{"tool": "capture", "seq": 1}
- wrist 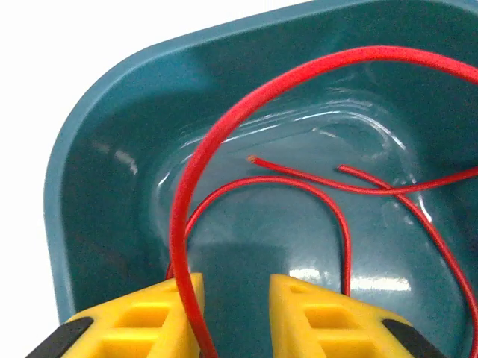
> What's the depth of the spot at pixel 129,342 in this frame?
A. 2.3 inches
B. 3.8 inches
A.
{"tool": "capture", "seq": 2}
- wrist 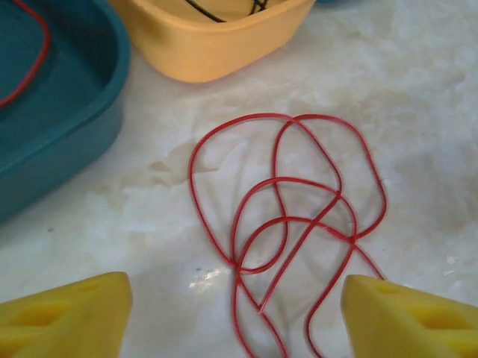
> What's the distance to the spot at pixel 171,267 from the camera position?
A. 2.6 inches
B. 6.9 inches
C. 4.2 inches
B.
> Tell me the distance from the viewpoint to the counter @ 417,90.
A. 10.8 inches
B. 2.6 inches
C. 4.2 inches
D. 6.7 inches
A.
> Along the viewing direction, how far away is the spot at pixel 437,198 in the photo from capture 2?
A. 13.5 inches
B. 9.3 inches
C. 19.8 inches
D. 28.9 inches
B.
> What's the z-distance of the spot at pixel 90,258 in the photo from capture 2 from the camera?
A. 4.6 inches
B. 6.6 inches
B.
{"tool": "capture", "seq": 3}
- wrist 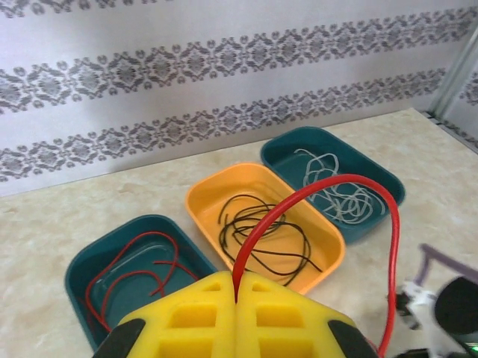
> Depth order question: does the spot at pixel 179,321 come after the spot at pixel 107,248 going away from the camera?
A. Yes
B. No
B.
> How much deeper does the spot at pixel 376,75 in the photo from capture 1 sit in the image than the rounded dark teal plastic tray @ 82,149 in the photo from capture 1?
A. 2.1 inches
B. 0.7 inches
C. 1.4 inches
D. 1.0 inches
C.
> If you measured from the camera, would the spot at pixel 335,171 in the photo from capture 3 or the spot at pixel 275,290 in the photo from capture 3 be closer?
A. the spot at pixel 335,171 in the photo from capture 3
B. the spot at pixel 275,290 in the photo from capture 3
B.
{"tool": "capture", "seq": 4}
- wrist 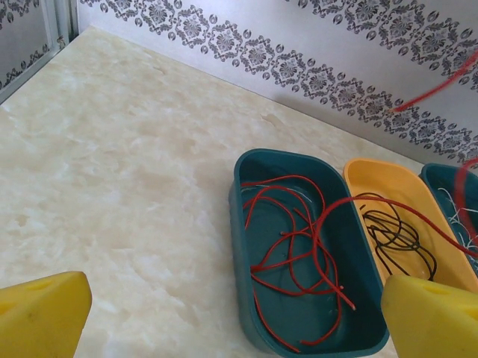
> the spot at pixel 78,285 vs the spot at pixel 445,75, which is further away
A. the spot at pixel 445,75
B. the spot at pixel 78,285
A.
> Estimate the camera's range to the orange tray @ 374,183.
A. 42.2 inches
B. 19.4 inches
B.
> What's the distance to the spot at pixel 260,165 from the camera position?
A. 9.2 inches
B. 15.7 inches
B.
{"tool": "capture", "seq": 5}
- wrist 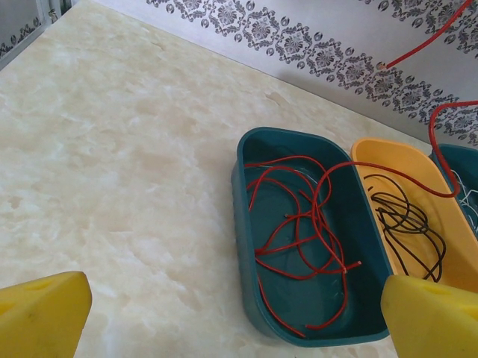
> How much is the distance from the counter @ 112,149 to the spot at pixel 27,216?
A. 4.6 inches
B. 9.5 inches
A.
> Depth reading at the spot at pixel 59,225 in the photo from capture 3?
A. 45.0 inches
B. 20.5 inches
B.
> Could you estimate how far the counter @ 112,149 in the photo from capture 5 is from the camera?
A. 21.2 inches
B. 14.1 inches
B.
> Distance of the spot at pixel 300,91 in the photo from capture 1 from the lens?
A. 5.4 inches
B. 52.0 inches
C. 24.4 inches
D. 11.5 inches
A.
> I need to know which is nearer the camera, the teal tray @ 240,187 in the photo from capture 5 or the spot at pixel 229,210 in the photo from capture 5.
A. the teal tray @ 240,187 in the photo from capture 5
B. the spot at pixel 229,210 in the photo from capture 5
A.
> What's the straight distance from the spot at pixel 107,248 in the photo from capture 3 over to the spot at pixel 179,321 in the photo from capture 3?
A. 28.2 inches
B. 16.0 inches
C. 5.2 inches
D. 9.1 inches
B.
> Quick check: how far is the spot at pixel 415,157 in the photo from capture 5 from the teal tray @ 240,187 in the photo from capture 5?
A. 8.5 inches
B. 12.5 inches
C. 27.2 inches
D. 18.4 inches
B.
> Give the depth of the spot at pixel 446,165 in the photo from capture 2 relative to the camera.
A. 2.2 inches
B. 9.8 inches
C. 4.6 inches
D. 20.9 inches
B.
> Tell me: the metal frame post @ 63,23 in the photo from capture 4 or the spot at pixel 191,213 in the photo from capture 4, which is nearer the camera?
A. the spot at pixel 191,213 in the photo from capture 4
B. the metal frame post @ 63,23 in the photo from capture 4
A.
